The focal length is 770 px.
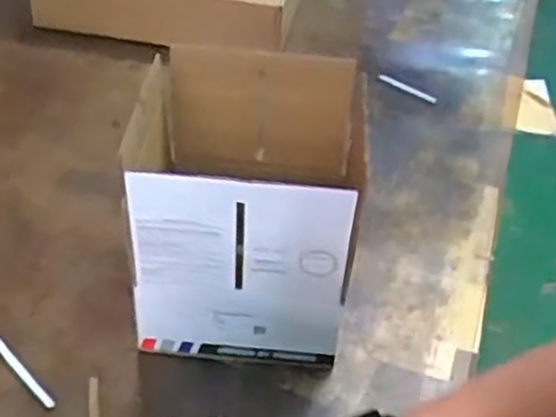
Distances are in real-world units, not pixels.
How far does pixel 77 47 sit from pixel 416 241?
569mm

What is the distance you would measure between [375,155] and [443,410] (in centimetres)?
53.6

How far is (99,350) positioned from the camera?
2.263ft

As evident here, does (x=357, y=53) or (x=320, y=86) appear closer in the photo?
(x=320, y=86)

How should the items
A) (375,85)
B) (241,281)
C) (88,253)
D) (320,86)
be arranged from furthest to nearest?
(375,85) > (88,253) > (320,86) > (241,281)

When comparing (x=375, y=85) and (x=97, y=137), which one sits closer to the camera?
(x=97, y=137)

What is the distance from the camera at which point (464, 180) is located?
87.2 cm

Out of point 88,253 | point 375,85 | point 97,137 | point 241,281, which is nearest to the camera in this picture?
point 241,281

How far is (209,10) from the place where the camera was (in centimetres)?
102.3

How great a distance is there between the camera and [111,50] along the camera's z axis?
1.080 metres

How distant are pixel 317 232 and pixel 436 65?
0.573 meters

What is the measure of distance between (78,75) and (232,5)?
22.4 cm

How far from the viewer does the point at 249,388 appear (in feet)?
2.193

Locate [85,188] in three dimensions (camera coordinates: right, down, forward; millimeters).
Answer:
(-213, -22, 862)

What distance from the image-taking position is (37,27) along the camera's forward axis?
1.099 meters

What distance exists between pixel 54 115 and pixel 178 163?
258mm

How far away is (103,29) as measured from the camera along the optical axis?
108.1 cm

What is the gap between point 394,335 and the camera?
715 millimetres

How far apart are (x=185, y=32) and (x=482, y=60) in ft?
1.342

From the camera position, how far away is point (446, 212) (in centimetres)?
82.9

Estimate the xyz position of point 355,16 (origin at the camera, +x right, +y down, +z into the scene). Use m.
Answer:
(0.120, -0.297, 1.188)

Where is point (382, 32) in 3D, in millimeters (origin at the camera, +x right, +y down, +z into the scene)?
(160, -270, 1180)

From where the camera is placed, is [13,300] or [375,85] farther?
[375,85]
